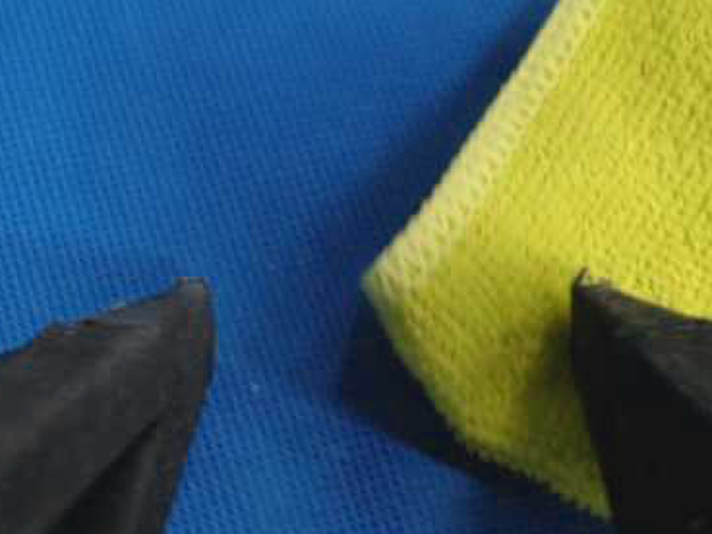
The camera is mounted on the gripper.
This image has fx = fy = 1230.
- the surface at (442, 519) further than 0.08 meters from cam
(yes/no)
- yes
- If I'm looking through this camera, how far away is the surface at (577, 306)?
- Looks like 15.6 centimeters.
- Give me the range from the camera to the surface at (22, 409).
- Looks like 10.9 centimeters.
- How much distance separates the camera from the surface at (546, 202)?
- Approximately 17.0 centimeters.
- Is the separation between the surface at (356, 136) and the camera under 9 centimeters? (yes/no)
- no
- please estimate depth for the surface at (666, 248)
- Maybe 17.0 centimeters.
